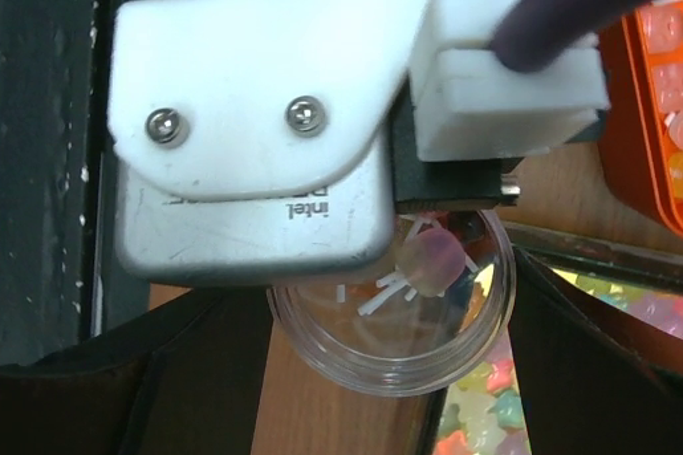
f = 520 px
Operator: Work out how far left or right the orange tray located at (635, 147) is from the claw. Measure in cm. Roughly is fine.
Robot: Roughly 10 cm right for the orange tray located at (635, 147).
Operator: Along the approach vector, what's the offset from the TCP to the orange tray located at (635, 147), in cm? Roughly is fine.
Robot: About 6 cm along the axis.
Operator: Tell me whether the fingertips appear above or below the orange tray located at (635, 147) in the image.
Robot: The fingertips appear below the orange tray located at (635, 147) in the image.
